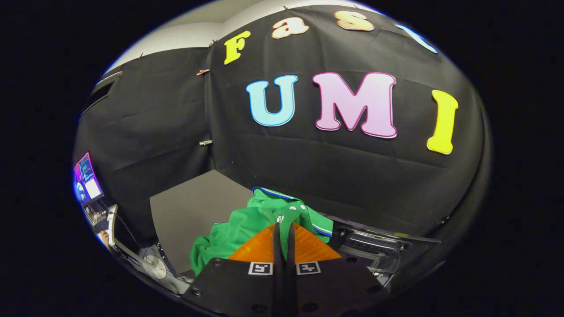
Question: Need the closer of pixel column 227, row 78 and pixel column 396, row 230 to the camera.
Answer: Pixel column 396, row 230, by the look of it.

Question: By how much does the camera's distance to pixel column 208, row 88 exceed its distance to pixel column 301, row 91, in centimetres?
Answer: 36.3 cm behind.

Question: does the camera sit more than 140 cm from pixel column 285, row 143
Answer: no

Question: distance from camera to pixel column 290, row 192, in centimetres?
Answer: Depth: 97.8 cm.

